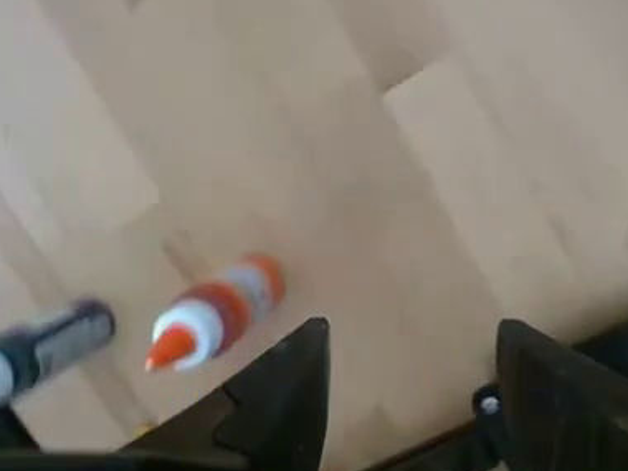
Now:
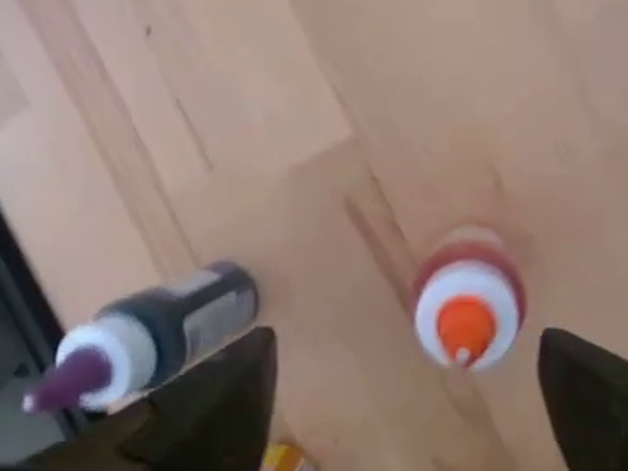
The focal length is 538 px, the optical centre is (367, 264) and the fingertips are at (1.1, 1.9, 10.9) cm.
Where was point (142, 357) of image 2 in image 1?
[1, 378]
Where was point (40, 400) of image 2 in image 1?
out of view
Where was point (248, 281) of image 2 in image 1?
[101, 309]
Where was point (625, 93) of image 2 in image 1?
[339, 160]
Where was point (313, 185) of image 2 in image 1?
[137, 238]
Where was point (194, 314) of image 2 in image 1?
[44, 344]
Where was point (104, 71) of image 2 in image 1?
out of view
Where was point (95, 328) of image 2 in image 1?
out of view
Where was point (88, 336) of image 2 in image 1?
out of view
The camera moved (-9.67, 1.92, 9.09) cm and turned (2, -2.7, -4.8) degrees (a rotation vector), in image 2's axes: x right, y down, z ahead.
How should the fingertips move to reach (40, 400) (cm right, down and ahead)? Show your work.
In image 1: out of view, so can't triangulate
Depth by eye ~ 15.0 cm
Right of the camera = (x - centre x) * depth / focal length = (40 - 367) * 15.0 / 538 = -9.1 cm
Down from the camera = (y - centre y) * depth / focal length = (400 - 264) * 15.0 / 538 = 3.8 cm
From the fingertips = (right, down, depth) - fingertips = (-9.1, 3.8, 15.0) - (1.1, 1.9, 10.9) = (-10.2, 1.9, 4.1) cm
Would closing now pinch that exact spot? no
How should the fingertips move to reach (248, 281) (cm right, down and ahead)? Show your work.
In image 1: (101, 309)
Lens distortion: small
Without the rotation = (101, 309) rotated by (-2, 2.7, 4.8) degrees = (128, 306)
Shift in x = 128 - 248 = -120 px
Pixels from centre = 128 - 367 = -239 px
Depth = (focal length * move right - pixels from centre * move ahead) / shift = (538 * (-9.67) - (-239) * 9.09) / (-120) = (-5202.46 - (-2172.51)) / (-120) = -3029.95 / (-120) = 25.2 cm
Right of the camera = (x - centre x) * depth / focal length = (248 - 367) * 25.2 / 538 = -5.6 cm
Down from the camera = (y - centre y) * depth / focal length = (281 - 264) * 25.2 / 538 = 0.8 cm
From the fingertips = (right, down, depth) - fingertips = (-5.6, 0.8, 25.2) - (1.1, 1.9, 10.9) = (-6.7, -1.1, 14.3) cm
Would closing now pinch that exact spot? no
